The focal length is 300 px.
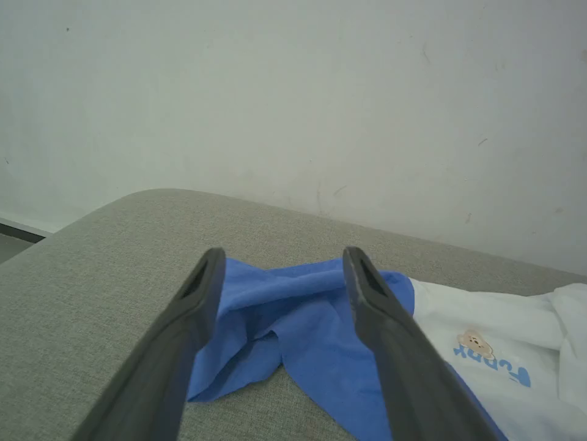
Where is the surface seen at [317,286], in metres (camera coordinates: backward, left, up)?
(-0.234, -0.018, -0.051)

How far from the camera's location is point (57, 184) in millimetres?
775

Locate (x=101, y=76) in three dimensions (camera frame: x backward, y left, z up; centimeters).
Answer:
(-59.1, 38.4, 28.8)

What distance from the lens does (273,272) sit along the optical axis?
0.288 m

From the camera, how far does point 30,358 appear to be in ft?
0.697

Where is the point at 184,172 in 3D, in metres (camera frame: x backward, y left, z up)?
(-0.649, 0.234, 0.102)

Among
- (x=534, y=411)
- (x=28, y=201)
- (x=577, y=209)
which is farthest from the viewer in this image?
(x=28, y=201)

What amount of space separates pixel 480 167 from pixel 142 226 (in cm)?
51.2

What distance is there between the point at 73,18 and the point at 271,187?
496 millimetres

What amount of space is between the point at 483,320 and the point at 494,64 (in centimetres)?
36.9

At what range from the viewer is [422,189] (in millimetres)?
527

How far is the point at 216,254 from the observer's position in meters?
0.101

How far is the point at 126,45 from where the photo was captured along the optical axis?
0.548 m

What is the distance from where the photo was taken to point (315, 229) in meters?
0.403

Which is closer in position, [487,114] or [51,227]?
[487,114]

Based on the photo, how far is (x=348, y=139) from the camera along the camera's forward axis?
0.523 meters

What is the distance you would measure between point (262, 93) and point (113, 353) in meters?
0.447

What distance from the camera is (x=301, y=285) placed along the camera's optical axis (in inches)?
8.95

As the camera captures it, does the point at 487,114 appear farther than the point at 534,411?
Yes

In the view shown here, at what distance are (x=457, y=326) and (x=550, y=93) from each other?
15.29 inches

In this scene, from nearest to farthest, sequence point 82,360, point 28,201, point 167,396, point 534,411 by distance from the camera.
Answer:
1. point 167,396
2. point 534,411
3. point 82,360
4. point 28,201

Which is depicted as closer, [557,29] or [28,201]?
[557,29]
